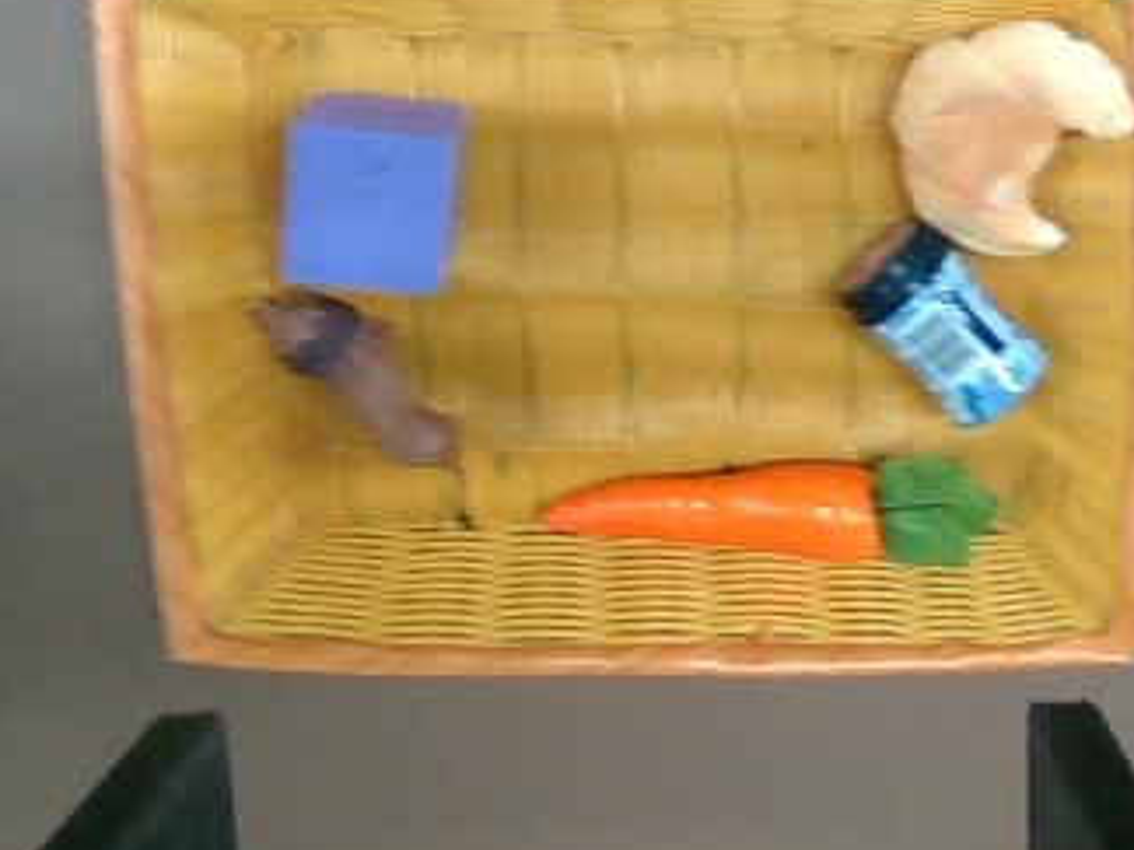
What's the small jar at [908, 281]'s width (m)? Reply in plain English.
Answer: About 0.044 metres, judging by the image.
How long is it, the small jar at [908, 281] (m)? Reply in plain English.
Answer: Estimated 0.086 metres.
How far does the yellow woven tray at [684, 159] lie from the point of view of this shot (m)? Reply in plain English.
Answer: Close to 0.566 metres.
